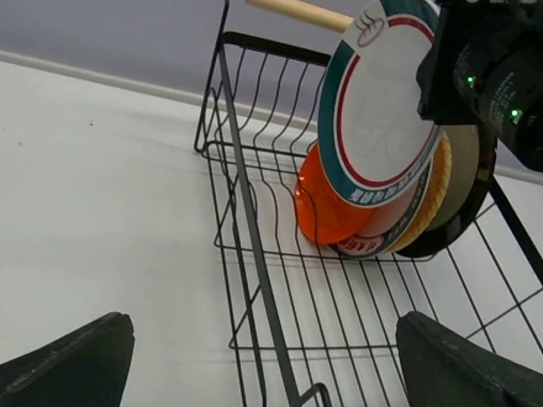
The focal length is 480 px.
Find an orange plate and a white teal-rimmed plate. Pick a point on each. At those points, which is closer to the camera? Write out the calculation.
Orange plate: pixel (327, 220), depth ≈ 56.6 cm
White teal-rimmed plate: pixel (377, 143), depth ≈ 47.2 cm
Comparison: 47.2 < 56.6
Answer: white teal-rimmed plate
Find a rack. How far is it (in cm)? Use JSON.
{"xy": [314, 316], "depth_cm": 52.9}
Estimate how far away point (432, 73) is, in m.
0.327
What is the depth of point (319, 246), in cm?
59.2
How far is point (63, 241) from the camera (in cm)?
46.4
